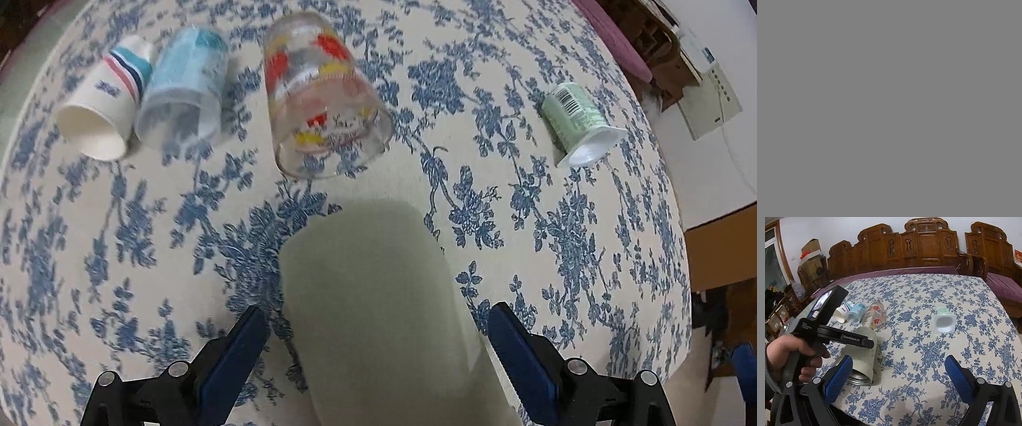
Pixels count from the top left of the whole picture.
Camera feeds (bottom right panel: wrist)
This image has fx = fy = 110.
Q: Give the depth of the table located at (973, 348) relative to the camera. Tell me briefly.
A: About 242 mm from the camera.
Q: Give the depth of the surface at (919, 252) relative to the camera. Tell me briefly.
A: About 1153 mm from the camera.
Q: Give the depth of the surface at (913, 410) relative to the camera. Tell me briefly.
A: About 174 mm from the camera.
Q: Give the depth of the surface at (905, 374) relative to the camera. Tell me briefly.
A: About 241 mm from the camera.
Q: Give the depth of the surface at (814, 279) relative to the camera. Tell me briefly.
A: About 1560 mm from the camera.
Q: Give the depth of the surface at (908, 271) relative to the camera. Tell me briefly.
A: About 1155 mm from the camera.
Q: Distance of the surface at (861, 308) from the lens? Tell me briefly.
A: Depth: 429 mm.
